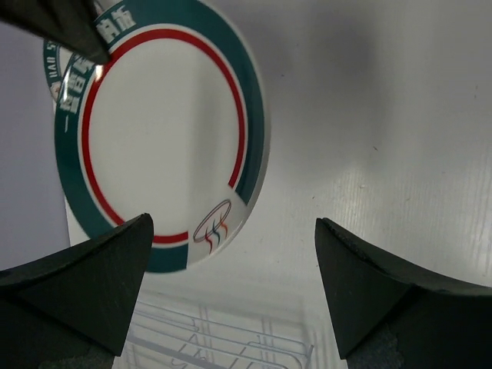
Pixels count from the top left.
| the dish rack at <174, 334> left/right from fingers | 11.4 centimetres to the left |
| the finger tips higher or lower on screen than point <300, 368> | higher |
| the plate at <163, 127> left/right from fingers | 5.9 centimetres to the left |
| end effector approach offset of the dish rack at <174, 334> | 4.7 centimetres |
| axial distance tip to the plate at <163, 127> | 10.3 centimetres |
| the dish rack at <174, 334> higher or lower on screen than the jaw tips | lower |
